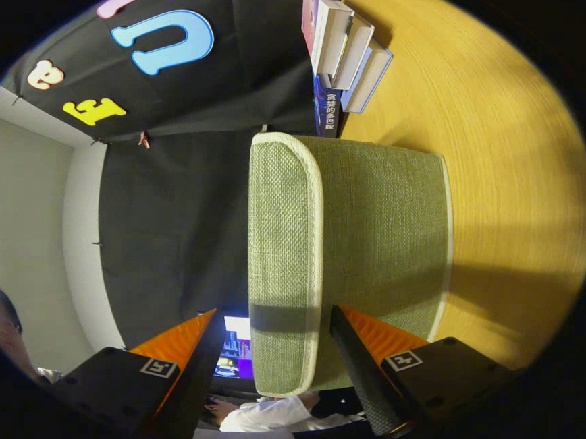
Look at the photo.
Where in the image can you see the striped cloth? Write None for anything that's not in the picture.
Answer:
None
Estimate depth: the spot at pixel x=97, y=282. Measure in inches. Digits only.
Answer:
42.4
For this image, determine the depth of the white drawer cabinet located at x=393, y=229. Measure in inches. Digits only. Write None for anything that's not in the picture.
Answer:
None
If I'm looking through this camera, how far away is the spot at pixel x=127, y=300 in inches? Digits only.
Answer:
40.1
